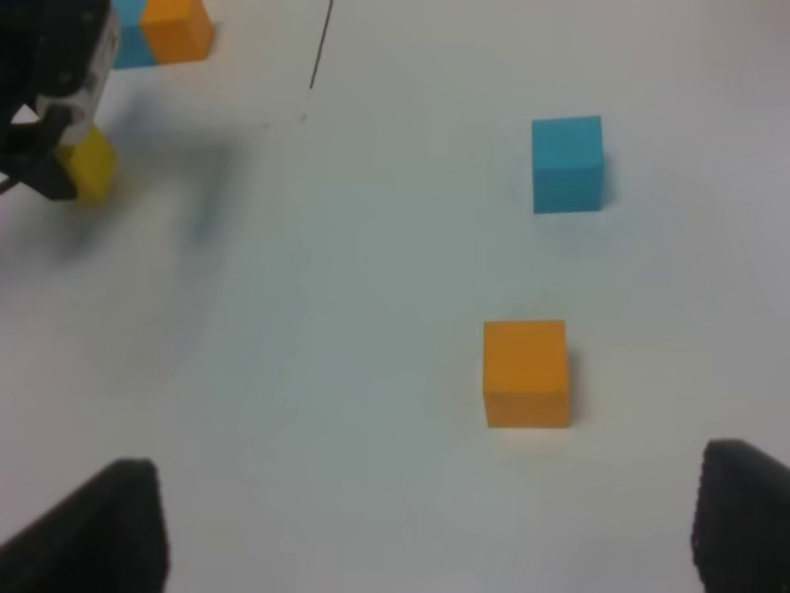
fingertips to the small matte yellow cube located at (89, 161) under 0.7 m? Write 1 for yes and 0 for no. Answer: 1
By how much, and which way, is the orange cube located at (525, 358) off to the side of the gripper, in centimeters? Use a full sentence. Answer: Relative to the jaws, the side-to-side position of the orange cube located at (525, 358) is 6.5 cm right.
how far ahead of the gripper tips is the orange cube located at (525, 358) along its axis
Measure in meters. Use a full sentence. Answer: Only counting the approach direction, the orange cube located at (525, 358) is forward of the fingertip plane by 0.218 m.
